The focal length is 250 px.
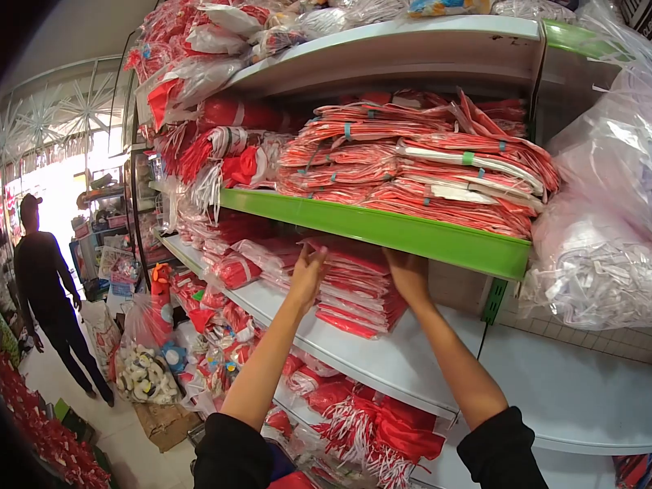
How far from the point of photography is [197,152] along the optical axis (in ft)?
1.732

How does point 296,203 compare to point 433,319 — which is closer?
point 433,319

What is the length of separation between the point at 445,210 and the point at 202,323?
1.173 metres

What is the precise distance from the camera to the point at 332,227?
0.369 m

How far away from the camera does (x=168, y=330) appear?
1334mm

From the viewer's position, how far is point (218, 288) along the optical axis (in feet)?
2.190

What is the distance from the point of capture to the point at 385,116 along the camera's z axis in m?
0.345

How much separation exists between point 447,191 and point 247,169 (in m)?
0.447

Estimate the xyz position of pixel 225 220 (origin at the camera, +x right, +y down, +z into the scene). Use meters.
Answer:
(-0.347, -0.083, 0.813)

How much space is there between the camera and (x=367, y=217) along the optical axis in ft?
1.069

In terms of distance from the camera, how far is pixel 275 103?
2.107 feet

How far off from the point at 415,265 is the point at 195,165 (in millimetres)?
523

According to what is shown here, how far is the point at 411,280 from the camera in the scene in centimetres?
37.9

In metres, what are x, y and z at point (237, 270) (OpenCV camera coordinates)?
(-0.261, 0.075, 0.705)

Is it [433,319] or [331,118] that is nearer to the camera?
[433,319]

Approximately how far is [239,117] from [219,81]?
0.131 meters

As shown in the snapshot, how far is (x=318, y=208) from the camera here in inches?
14.97

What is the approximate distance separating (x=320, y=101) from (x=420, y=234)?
0.681m

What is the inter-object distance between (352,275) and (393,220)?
0.854 ft

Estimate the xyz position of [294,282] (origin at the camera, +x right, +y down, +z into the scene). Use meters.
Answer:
(-0.057, 0.067, 0.447)
